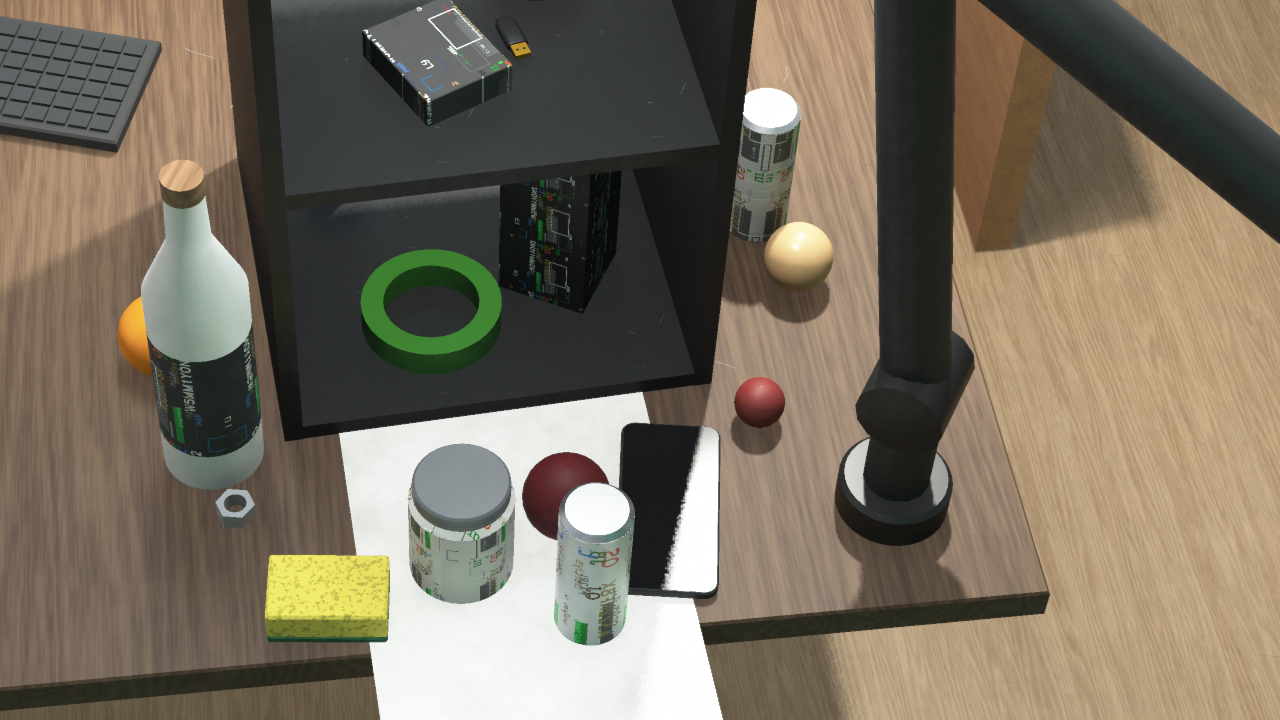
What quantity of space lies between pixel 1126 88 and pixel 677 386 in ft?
1.897

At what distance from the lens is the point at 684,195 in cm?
194.9

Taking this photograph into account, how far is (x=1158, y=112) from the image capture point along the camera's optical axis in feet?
5.022

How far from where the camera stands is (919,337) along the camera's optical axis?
5.794 ft

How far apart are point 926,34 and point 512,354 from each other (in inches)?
21.66

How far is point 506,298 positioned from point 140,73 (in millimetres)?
407

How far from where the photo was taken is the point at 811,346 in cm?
204.5

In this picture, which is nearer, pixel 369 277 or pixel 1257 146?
pixel 1257 146

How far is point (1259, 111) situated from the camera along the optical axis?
10.759 feet

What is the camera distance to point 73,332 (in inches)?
79.21

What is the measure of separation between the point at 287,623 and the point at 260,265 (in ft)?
0.999

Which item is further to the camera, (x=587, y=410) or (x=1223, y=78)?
(x=1223, y=78)

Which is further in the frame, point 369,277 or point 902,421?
point 369,277

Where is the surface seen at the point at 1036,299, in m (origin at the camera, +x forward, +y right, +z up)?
(3.045, 0.477, 0.073)

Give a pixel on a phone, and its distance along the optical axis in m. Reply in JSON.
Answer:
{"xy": [672, 508], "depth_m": 1.920}

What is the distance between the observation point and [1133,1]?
3.405 metres

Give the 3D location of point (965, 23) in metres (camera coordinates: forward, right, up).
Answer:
(3.051, 0.392, 0.406)

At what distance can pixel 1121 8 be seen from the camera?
1.534 metres
